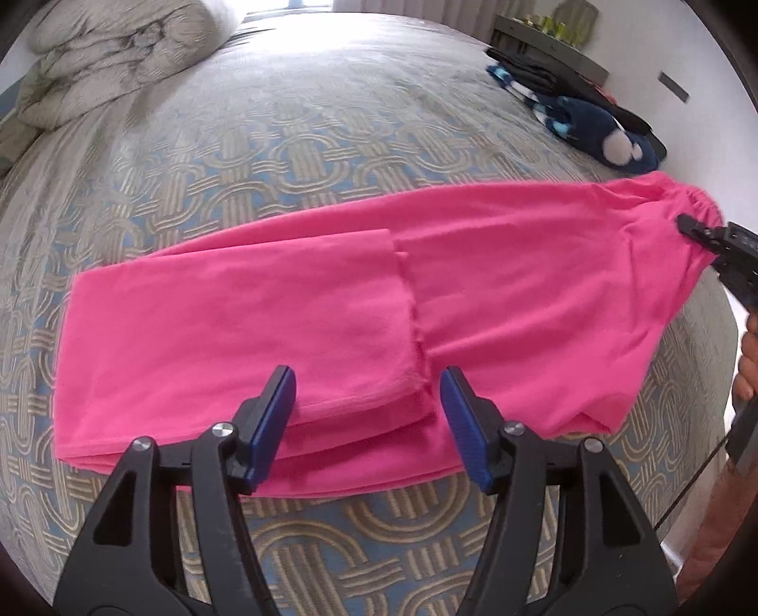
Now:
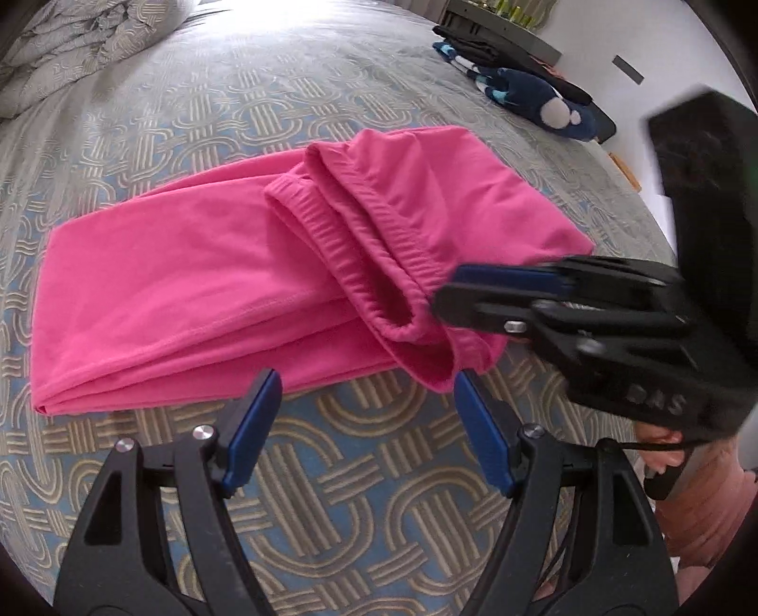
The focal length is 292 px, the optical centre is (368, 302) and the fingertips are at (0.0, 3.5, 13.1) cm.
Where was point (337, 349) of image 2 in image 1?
[375, 460]
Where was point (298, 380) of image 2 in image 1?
[330, 487]
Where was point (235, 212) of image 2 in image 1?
[267, 285]
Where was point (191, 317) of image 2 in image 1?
[214, 411]
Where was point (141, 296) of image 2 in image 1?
[161, 374]
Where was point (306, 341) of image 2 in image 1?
[340, 450]
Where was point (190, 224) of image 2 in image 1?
[217, 294]
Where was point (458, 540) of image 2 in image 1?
out of view
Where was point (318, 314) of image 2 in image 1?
[355, 423]
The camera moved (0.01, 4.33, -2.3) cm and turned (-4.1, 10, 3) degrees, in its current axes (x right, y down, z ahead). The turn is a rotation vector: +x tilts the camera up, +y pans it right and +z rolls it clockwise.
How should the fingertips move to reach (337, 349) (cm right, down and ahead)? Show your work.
In image 1: (375, 460)
Lens distortion: too large to triangulate
Depth by eye ≈ 15.0 cm
Right of the camera = (x - centre x) * depth / focal length = (337 - 368) * 15.0 / 292 = -1.6 cm
Down from the camera = (y - centre y) * depth / focal length = (349 - 302) * 15.0 / 292 = 2.4 cm
From the fingertips = (right, down, depth) - fingertips = (-1.6, 2.4, 15.0) - (0.0, 3.5, 13.1) = (-1.6, -1.1, 1.9) cm
Would the fingertips close on that exact spot? no
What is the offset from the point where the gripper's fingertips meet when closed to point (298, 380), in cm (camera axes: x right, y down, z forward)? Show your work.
In image 1: (330, 487)
Lens distortion: too large to triangulate
Depth by eye ≈ 14.0 cm
Right of the camera ≈ -3.5 cm
Down from the camera ≈ 3.9 cm
From the fingertips = (right, down, depth) - fingertips = (-3.5, 3.9, 14.0) - (0.0, 3.5, 13.1) = (-3.5, 0.4, 0.9) cm
Would the fingertips close on that exact spot? maybe
